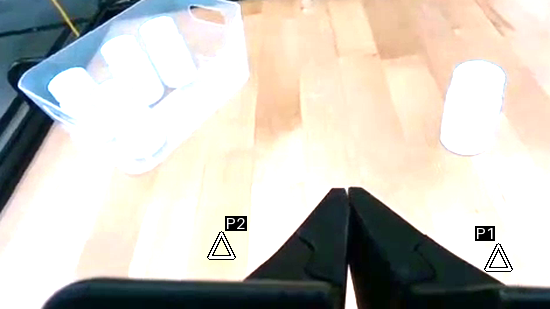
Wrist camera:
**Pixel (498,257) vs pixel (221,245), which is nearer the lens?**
pixel (498,257)

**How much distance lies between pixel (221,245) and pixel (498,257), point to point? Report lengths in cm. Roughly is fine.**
20 cm

